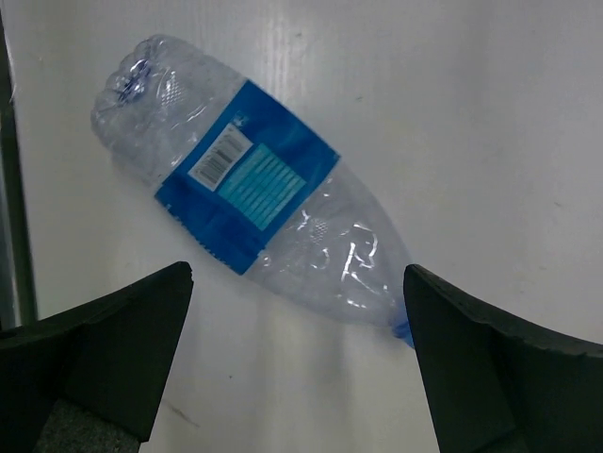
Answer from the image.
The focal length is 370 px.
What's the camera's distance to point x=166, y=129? 178 millimetres
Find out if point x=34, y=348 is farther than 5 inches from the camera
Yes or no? no
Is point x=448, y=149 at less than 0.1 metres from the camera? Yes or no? no
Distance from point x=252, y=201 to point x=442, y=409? 125 millimetres
